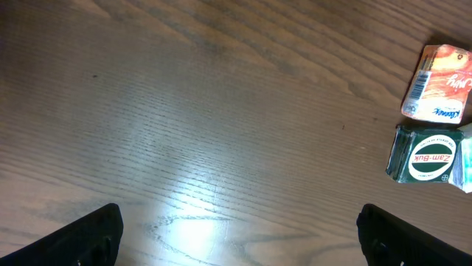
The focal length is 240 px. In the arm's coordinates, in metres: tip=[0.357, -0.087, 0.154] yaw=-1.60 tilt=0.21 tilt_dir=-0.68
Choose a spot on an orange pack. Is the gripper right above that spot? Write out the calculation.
Orange pack: pixel (441, 82)
Spot straight below the gripper: (216, 120)
Error right in the picture ≈ 0.220 m
Error up in the picture ≈ 0.043 m
Picture right, in the arm's axes = (cos(yaw), sin(yaw)) = (cos(-1.60), sin(-1.60)) = (-0.029, -1.000)
Picture up, in the arm's axes = (-sin(yaw), cos(yaw)) = (1.000, -0.029)
Move = error right × picture right + error up × picture up = 0.220 × (-0.029, -1.000) + 0.043 × (1.000, -0.029) = (0.037, -0.221) m
New position = tip + move = (0.357, -0.087) + (0.037, -0.221) = (0.394, -0.308) m
Length of the move = √(0.037² + (-0.221)²) = 0.224 m
Lined up (within 0.02 m)? 0.224 ≥ 0.02, so no
